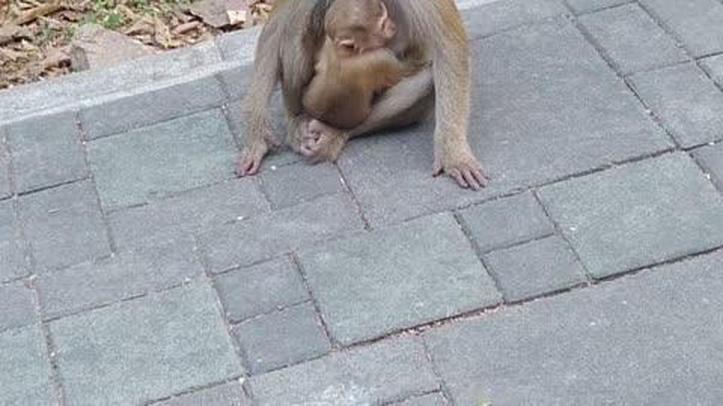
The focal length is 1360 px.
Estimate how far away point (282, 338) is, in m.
4.121
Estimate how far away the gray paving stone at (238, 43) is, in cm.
568.8
